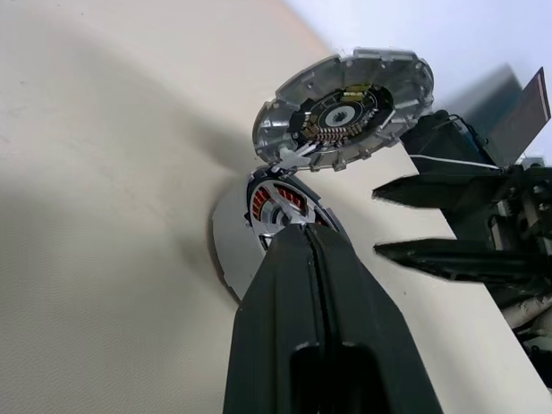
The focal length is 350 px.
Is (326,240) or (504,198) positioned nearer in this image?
(326,240)

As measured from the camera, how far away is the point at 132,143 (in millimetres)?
169

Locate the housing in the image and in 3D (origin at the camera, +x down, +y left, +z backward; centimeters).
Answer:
(283, 199), at (-0.4, -0.4, -19.4)

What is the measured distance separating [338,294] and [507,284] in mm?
177

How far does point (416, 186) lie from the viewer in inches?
9.16

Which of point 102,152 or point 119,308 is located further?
point 102,152

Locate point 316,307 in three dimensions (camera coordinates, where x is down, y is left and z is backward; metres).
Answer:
(0.019, -0.007, -0.065)

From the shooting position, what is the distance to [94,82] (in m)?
0.172

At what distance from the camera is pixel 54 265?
0.364 feet

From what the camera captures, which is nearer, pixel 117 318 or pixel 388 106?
pixel 117 318

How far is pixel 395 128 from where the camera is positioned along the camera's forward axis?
0.194m

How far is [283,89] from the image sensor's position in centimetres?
14.7

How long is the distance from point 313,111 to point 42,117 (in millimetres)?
117

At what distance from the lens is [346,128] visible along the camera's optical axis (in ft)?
0.622

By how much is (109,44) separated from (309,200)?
0.478ft

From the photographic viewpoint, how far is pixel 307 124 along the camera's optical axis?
18.0 centimetres

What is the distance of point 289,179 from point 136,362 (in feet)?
0.425

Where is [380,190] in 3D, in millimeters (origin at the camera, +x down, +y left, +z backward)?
(-11, -71, -240)
